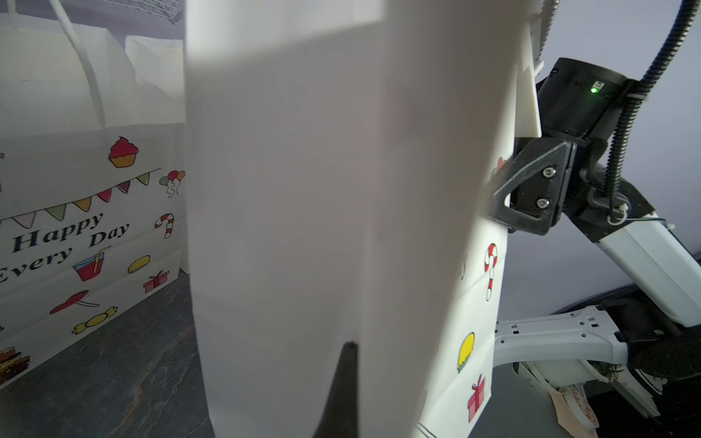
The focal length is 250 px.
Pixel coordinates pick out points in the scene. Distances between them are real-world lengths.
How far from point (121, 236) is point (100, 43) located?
180 millimetres

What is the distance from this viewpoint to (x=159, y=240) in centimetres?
29.2

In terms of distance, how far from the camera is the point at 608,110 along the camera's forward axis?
209 mm

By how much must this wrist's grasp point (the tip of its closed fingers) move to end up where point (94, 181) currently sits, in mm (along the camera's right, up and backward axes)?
(-200, 75, -94)

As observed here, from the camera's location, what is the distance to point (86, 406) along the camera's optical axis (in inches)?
10.33

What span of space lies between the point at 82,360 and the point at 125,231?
0.17 meters

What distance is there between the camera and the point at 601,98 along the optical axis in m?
0.20

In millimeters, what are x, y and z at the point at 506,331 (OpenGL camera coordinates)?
(254, -179, -407)

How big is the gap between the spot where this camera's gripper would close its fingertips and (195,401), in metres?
0.34

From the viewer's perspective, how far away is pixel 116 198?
0.695 feet

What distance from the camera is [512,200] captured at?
170mm

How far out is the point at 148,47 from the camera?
0.886ft

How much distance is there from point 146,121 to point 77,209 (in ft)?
0.27

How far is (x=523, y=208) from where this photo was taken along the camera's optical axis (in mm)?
170

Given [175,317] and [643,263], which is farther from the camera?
[175,317]

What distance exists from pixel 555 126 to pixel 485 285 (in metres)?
0.15

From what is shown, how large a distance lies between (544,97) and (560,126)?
0.03m

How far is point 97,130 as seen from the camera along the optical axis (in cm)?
17.1

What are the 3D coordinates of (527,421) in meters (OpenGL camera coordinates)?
(0.411, -0.457, -0.582)

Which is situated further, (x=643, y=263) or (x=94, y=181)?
(x=643, y=263)

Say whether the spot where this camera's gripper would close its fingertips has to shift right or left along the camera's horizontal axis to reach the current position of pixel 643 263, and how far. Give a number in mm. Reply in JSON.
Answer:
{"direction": "right", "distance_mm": 318}

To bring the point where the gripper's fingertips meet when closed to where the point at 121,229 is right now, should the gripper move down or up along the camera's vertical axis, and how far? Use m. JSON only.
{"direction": "up", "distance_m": 0.039}

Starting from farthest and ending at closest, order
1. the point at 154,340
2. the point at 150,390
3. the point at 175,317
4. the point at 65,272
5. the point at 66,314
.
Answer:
the point at 175,317, the point at 154,340, the point at 150,390, the point at 66,314, the point at 65,272

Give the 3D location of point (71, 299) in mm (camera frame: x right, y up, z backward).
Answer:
(-278, -77, -242)

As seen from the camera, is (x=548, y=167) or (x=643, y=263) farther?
(x=643, y=263)

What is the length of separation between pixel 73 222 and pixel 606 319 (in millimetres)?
624

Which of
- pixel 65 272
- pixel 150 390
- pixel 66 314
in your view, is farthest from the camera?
pixel 150 390
